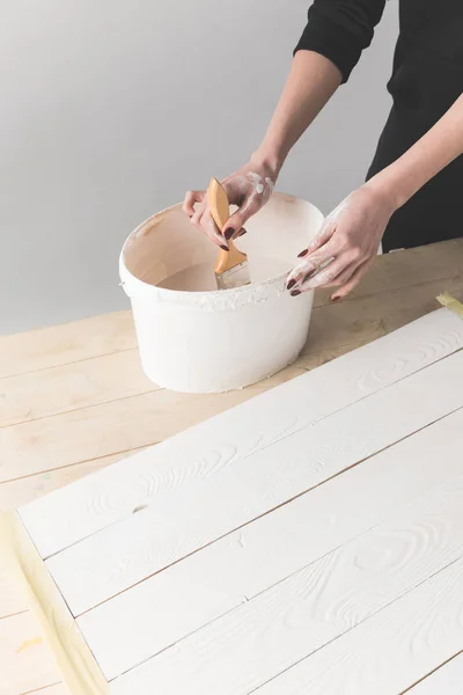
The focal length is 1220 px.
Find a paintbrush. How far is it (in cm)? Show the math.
Pixel: (232, 257)
Endpoints: (213, 178), (235, 286)
Size in the image = sqrt((235 - 213)^2 + (286 - 178)^2) = 110 px
Real size: about 17.0 cm
Distance = focal length * real size / size in the image = 1220 * 17.0 / 110 = 188.5 cm
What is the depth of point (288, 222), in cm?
201.6
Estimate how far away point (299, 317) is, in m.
1.887
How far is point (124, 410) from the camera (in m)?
1.878
